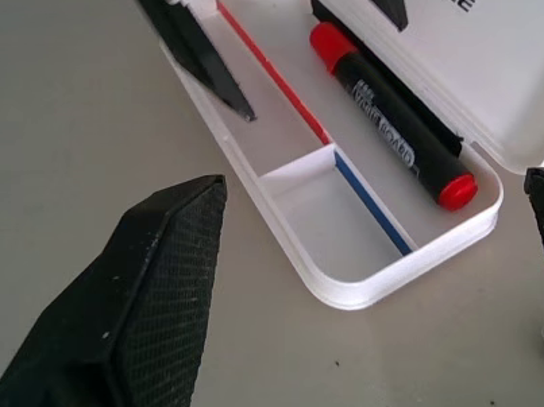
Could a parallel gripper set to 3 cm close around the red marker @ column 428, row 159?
yes
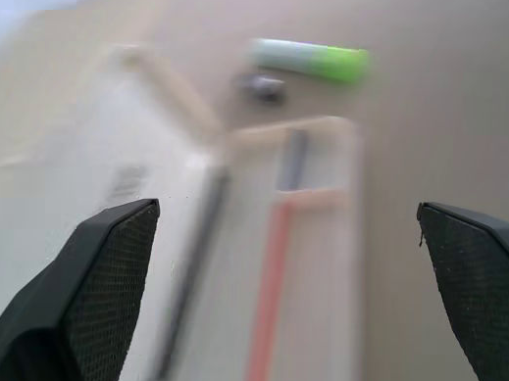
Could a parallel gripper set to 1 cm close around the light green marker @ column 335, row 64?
no
